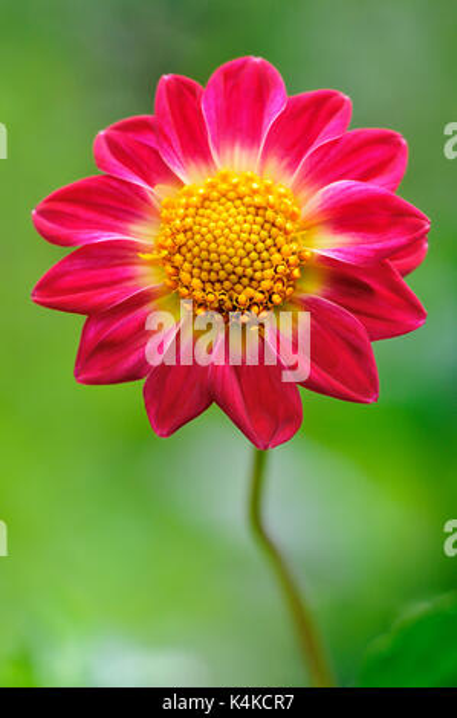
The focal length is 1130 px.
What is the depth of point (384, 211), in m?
0.190
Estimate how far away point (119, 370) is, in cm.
19.8
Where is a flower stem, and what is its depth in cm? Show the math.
Position in the image: (289, 584)
Opposite edges: (256, 449), (323, 685)
Span in the image = √((323 − 256)² + (685 − 449)²) = 245 px
Real span ≈ 5.0 cm
Distance = focal length × real span / span in the image = 1130 × 5.0 / 245 = 23.1 cm
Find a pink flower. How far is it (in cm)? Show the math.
Position in the image: (237, 243)
Opposite edges: (38, 283), (424, 216)
Span in the image = √((424 − 38)² + (283 − 216)²) = 392 px
Real span ≈ 6.8 cm
Distance = focal length × real span / span in the image = 1130 × 6.8 / 392 = 19.6 cm
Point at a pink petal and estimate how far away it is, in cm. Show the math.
Position in the image: (97, 277)
Opposite edges: (32, 295), (149, 263)
Span in the image = √((149 − 32)² + (295 − 263)²) = 121 px
Real span ≈ 2.1 cm
Distance = focal length × real span / span in the image = 1130 × 2.1 / 121 = 19.6 cm
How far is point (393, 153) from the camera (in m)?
0.196
